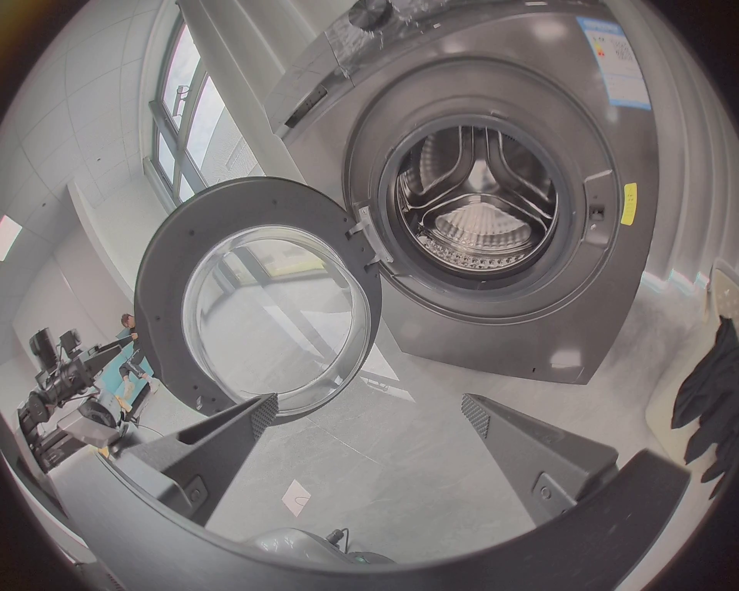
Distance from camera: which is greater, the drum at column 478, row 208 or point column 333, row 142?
The drum at column 478, row 208
